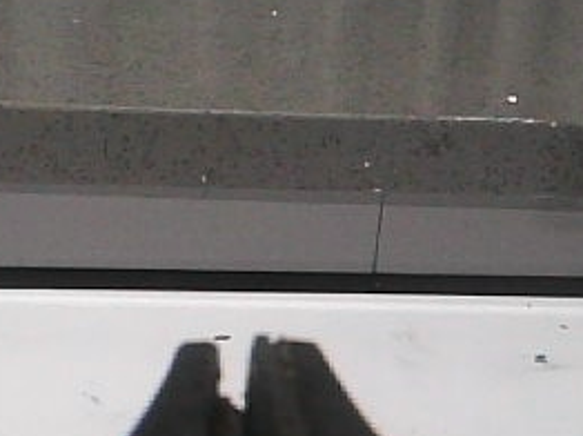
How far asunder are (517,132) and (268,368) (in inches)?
16.74

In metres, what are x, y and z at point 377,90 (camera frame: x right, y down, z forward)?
(0.043, -0.065, 0.549)

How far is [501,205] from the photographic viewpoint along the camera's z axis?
1.768 ft

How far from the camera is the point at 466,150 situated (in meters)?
0.52

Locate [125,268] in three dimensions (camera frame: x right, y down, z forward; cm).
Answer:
(-8.3, 2.5, 54.3)

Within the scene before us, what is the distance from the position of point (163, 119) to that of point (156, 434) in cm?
41.2

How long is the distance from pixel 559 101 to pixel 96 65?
0.23 metres

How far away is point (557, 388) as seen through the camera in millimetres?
485

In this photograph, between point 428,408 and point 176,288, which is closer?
point 428,408

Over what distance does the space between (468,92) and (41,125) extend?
21.3 centimetres

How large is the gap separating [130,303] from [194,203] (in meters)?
0.06

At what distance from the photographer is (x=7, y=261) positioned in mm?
534

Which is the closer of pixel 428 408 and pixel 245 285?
pixel 428 408

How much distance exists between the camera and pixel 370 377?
1.586 ft

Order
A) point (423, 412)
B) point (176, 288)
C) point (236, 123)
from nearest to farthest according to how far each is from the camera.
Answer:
point (423, 412)
point (236, 123)
point (176, 288)

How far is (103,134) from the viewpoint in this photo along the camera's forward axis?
503 mm

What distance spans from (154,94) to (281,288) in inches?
4.60

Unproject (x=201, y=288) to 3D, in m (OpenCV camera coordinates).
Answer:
(-0.045, 0.035, 0.548)

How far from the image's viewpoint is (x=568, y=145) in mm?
522

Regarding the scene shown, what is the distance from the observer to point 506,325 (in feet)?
1.74

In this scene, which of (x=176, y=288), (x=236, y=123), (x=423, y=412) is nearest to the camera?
(x=423, y=412)

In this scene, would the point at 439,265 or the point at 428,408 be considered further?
the point at 439,265

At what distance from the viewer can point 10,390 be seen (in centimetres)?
45.4
